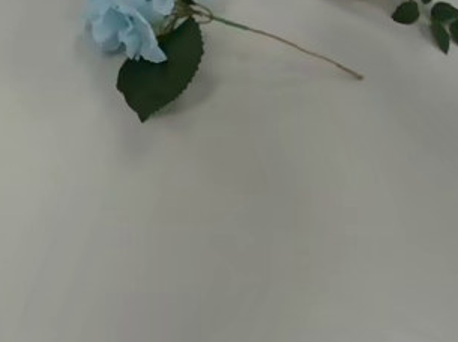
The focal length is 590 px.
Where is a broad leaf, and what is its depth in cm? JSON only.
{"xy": [143, 87], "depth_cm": 52.6}
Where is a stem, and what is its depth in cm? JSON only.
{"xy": [210, 14], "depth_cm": 63.3}
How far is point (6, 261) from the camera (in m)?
0.412
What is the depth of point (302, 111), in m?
0.596
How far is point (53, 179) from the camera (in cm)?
46.4
